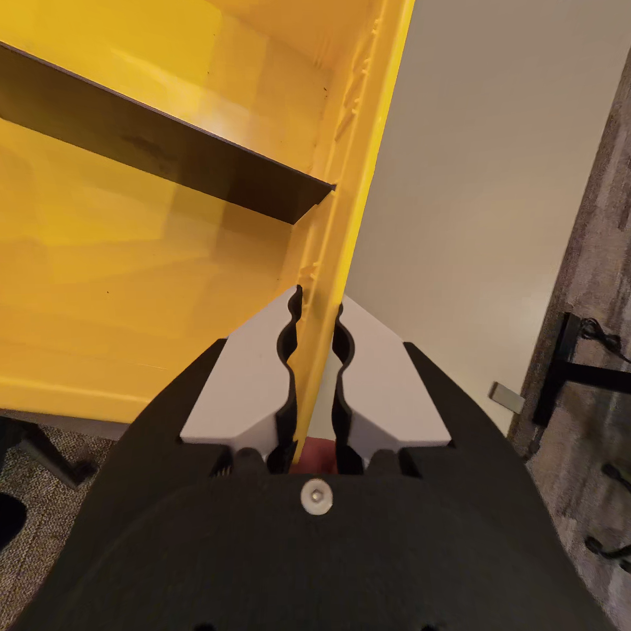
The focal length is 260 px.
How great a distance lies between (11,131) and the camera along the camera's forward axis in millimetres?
156

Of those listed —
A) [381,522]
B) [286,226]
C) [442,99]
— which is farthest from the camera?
[442,99]

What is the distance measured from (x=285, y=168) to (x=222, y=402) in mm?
120

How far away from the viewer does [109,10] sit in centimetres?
16.9

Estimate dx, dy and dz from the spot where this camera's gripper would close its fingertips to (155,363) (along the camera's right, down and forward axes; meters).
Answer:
(-0.111, 0.048, 0.030)

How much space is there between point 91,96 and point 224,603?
0.184 m

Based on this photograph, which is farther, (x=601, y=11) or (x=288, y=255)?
(x=601, y=11)

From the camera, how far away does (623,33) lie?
0.318m

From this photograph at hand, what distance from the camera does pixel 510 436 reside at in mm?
1221

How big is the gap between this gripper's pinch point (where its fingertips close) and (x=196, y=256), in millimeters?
96

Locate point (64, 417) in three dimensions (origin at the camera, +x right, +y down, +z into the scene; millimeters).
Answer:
(-160, 65, 169)

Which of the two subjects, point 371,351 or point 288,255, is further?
point 288,255

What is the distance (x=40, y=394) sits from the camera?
0.119 m

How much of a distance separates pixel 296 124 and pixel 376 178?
79 millimetres

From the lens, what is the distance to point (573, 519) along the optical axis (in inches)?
54.09

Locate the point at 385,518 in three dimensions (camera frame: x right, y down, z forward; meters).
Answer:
(0.012, 0.036, 0.047)

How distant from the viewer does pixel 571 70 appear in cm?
29.6

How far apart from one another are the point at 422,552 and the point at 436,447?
2.3cm

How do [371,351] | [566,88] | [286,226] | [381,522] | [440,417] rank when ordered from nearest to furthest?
[381,522] < [440,417] < [371,351] < [286,226] < [566,88]

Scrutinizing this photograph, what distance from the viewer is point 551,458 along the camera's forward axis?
130.6 centimetres

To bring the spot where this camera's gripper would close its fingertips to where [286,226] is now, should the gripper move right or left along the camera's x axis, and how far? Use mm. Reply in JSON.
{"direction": "left", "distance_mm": 23}

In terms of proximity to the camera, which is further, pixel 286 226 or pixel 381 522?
pixel 286 226

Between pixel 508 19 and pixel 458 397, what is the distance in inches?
16.07

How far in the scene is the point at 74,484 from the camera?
676mm

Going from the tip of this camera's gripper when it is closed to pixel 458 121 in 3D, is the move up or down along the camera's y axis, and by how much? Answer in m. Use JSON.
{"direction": "up", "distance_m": 0.172}

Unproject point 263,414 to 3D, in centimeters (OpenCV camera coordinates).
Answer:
(-1.3, 2.6, 6.8)

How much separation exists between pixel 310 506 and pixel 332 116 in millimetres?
224
